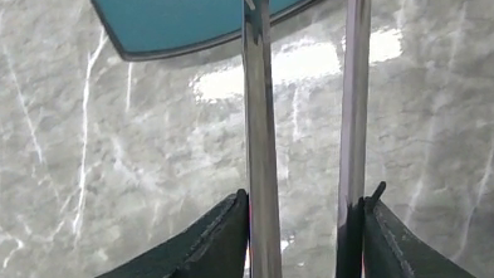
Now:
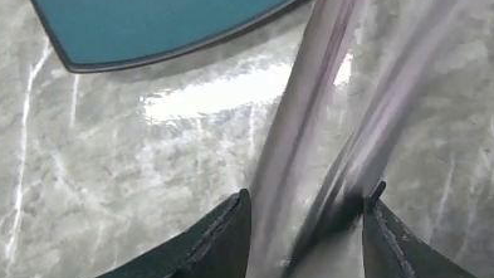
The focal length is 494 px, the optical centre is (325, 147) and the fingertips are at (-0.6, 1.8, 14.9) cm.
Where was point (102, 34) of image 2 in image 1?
[152, 23]
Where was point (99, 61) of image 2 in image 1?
[150, 48]
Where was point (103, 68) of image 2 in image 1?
[154, 56]
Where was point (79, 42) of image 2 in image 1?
[131, 31]
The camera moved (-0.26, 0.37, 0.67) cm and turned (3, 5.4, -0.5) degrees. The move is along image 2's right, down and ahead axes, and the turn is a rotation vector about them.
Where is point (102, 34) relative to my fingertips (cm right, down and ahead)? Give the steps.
Same point in image 1: (152, 23)
Lens distortion: small
Without the rotation = (152, 23) rotated by (-3, -5.4, 0.5) degrees = (101, 44)
Parallax in y = 44 - 34 = 10 px
Pixels from centre = 44 - 147 = -103 px
Depth = (focal length × move down - pixels from centre × move ahead) / parallax = (494 × 0.37 - (-103) × 0.67) / 10 = (182.78 - (-69.01)) / 10 = 251.79 / 10 = 25.2 cm
Right of the camera = (x - centre x) × depth / focal length = (102 - 325) × 25.2 / 494 = -11.4 cm
Down from the camera = (y - centre y) × depth / focal length = (34 - 147) × 25.2 / 494 = -5.8 cm
From the fingertips = (right, down, depth) - fingertips = (-11.4, -5.8, 25.2) - (-0.6, 1.8, 14.9) = (-10.8, -7.6, 10.3) cm
Between the fingers? no
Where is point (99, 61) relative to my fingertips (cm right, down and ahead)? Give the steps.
Same point in image 1: (150, 48)
Lens distortion: small
Without the rotation = (150, 48) rotated by (-3, -5.4, 0.5) degrees = (98, 70)
Parallax in y = 70 - 61 = 9 px, too small to triangulate
Depth by eye ≈ 24.1 cm
Right of the camera = (x - centre x) × depth / focal length = (99 - 325) × 24.1 / 494 = -11.0 cm
Down from the camera = (y - centre y) × depth / focal length = (61 - 147) × 24.1 / 494 = -4.2 cm
From the fingertips = (right, down, depth) - fingertips = (-11.0, -4.2, 24.1) - (-0.6, 1.8, 14.9) = (-10.4, -6.0, 9.2) cm
Between the fingers? no
